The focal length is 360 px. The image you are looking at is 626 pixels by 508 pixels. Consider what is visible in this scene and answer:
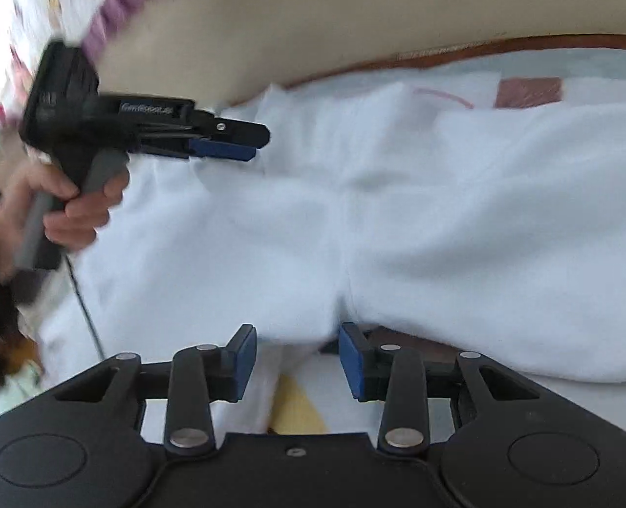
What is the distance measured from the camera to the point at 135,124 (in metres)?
0.21

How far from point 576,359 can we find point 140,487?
0.474 feet

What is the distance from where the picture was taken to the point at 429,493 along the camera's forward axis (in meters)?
0.04

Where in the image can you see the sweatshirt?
(446,214)

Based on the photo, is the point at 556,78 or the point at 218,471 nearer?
the point at 218,471

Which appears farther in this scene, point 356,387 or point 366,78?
point 366,78

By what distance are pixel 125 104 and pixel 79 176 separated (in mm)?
74

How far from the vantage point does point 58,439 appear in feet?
0.15

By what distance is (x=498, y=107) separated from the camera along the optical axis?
0.19 meters

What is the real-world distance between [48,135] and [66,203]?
0.199ft

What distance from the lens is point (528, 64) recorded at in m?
0.19

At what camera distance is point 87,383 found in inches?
2.82

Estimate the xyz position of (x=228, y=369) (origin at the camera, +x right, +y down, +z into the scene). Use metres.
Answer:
(-0.023, 0.032, 0.095)

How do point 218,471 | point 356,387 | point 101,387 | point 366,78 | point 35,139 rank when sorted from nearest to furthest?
point 218,471 → point 101,387 → point 356,387 → point 35,139 → point 366,78

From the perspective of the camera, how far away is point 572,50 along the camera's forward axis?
0.17 meters

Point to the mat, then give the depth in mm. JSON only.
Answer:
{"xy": [530, 91], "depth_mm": 181}

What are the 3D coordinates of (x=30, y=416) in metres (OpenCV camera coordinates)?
(-0.055, 0.032, 0.050)

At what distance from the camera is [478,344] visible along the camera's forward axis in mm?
127

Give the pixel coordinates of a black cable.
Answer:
[80,301]

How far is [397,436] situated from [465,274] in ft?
0.32
